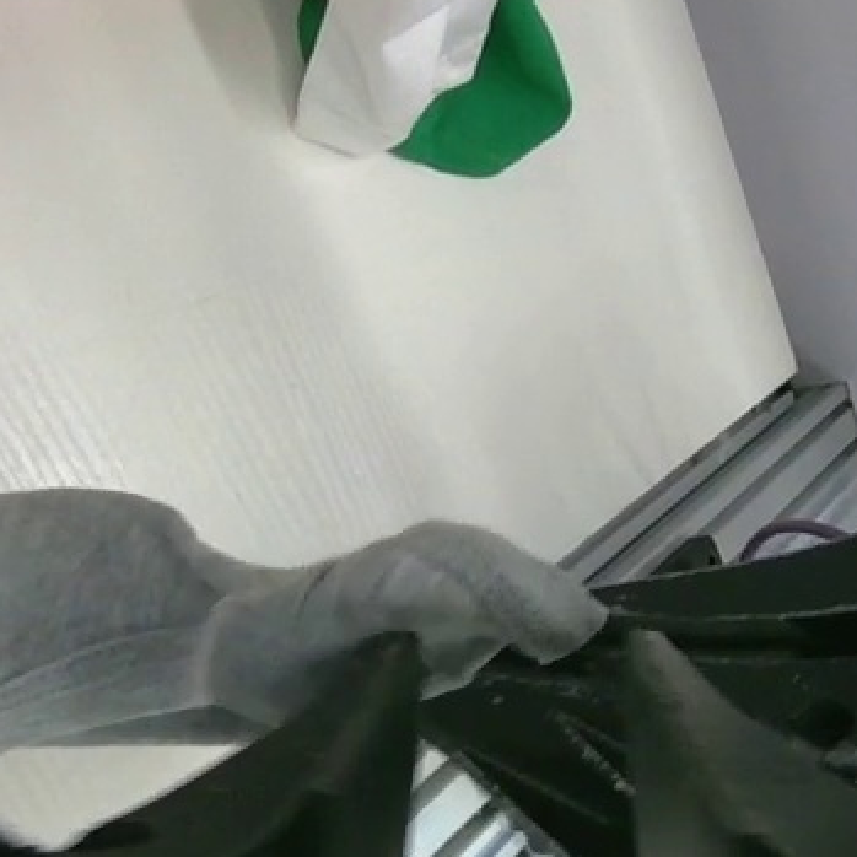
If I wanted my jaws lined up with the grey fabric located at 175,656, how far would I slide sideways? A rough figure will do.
Roughly 6 centimeters left.
